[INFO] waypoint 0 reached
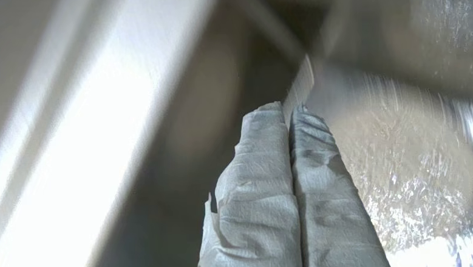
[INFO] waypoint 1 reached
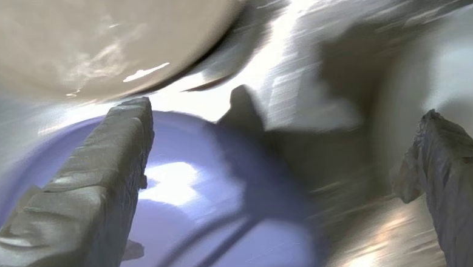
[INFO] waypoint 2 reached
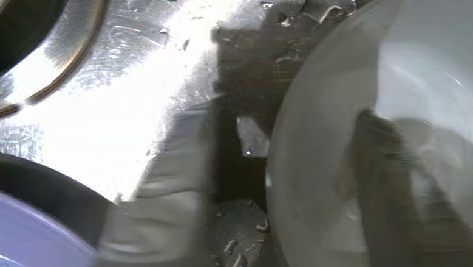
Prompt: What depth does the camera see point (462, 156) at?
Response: 6.0 inches

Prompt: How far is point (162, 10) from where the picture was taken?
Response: 6.0 inches

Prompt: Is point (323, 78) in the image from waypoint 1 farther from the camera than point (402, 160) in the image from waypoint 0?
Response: no

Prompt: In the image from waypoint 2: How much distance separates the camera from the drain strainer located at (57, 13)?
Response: 5.8 inches

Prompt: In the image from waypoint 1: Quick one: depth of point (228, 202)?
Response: 9.0 inches

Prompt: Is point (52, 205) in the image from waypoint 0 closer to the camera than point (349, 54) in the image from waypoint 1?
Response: no

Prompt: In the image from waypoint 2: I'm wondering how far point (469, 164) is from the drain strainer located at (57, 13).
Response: 6.6 inches

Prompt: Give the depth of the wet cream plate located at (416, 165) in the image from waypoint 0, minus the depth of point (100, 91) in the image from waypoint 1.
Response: 8.9 inches

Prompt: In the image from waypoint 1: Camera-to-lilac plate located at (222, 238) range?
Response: 9.2 inches

